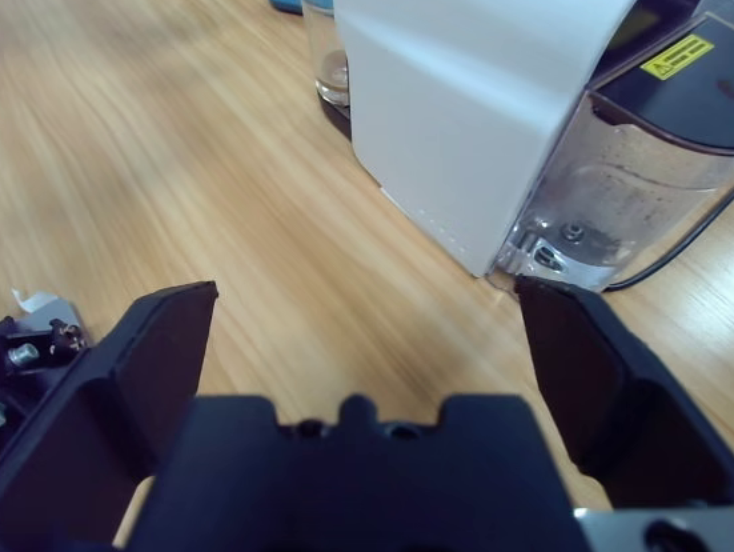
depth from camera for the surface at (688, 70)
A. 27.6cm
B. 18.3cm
B. 18.3cm
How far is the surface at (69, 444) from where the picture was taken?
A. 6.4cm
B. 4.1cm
A. 6.4cm
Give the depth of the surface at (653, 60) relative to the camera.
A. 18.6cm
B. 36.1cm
A. 18.6cm
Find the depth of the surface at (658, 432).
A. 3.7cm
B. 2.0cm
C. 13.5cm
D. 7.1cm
D. 7.1cm
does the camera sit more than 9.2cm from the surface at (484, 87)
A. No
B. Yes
B. Yes
